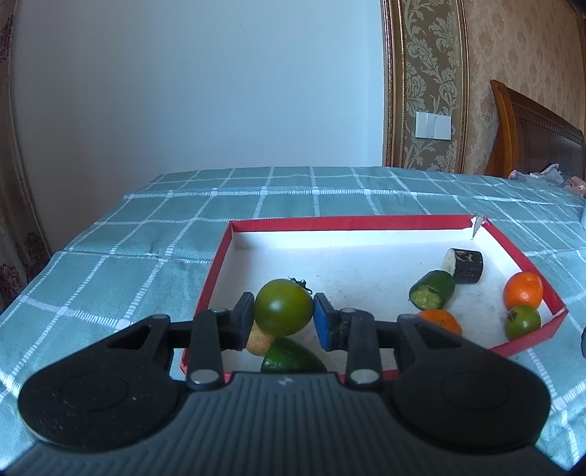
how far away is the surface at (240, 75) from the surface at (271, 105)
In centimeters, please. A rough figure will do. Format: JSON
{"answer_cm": 13}
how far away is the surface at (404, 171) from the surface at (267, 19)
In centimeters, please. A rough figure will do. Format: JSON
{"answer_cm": 58}
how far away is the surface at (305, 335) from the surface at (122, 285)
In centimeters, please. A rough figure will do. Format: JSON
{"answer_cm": 20}
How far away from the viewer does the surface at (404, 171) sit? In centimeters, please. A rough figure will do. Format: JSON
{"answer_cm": 59}
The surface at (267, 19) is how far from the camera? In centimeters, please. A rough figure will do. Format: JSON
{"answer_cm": 62}
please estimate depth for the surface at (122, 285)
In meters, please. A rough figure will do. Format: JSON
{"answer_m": 0.25}
